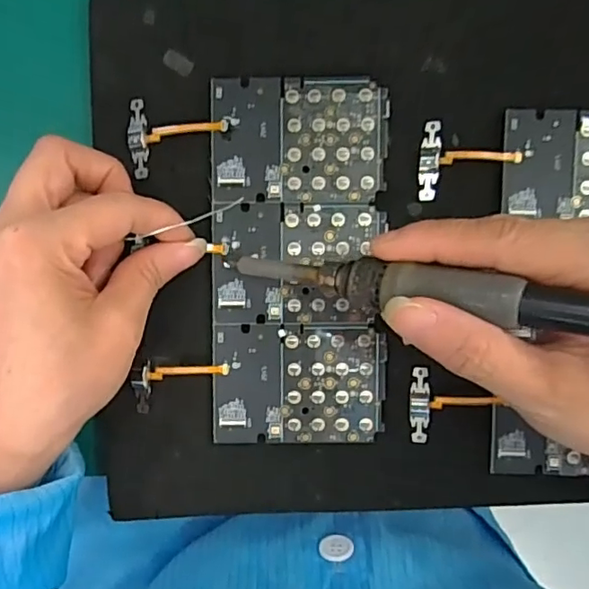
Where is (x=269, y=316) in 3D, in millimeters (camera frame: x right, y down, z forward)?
(-12, 11, 261)

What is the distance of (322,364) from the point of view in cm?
26.2

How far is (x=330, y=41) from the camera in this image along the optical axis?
10.61 inches

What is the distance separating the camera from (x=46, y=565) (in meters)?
0.220

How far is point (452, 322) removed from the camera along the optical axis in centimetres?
18.6

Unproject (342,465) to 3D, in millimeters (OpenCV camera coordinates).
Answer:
(22, 83, 266)

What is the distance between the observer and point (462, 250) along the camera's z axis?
19.4 centimetres

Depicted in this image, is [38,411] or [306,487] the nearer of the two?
[38,411]

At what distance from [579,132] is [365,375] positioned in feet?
0.482

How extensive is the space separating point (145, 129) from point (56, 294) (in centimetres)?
10.1

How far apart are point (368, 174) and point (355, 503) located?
0.510ft

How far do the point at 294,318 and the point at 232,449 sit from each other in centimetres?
6.9

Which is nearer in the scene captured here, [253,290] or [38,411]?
[38,411]

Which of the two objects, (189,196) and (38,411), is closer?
(38,411)

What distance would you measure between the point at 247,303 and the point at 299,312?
25 millimetres

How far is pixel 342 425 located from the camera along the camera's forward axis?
0.856 ft

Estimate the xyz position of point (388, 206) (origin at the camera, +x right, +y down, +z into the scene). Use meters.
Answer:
(0.042, -0.039, 0.270)

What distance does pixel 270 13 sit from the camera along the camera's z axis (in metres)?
0.269

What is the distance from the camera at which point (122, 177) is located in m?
0.236

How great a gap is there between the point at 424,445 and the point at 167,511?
0.418 feet

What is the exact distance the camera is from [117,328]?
0.213 metres
